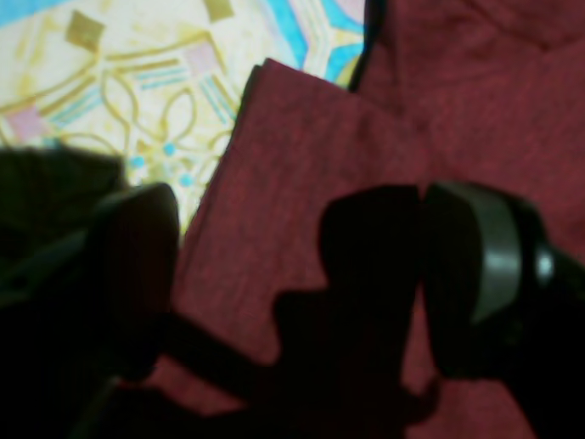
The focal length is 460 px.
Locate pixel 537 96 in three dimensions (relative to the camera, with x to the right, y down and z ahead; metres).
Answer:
(0.082, -0.041, 0.152)

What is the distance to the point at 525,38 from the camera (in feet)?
0.48

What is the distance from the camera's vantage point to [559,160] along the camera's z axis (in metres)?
0.15

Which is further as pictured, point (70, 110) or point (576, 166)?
point (576, 166)

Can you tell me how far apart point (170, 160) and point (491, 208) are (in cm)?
7.8

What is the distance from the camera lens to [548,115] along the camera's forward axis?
154 mm

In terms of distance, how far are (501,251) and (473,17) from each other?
0.318 ft

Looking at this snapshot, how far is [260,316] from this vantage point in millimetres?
123

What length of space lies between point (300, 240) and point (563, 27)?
0.378 ft

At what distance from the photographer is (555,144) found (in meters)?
0.15

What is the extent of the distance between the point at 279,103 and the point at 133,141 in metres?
0.04

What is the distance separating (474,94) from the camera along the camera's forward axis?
144 mm

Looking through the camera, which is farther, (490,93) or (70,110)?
(490,93)

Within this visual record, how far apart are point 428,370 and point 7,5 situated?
0.14 m

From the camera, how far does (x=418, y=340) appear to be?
0.13 metres

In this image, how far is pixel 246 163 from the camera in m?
0.12

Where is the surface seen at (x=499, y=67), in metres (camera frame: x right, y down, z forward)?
(0.066, -0.048, 0.146)

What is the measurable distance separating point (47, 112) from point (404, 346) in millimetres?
111

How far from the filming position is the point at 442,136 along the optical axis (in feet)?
0.46

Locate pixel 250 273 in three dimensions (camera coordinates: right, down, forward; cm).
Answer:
(-1.1, 1.5, 12.2)

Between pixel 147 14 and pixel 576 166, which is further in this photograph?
pixel 576 166
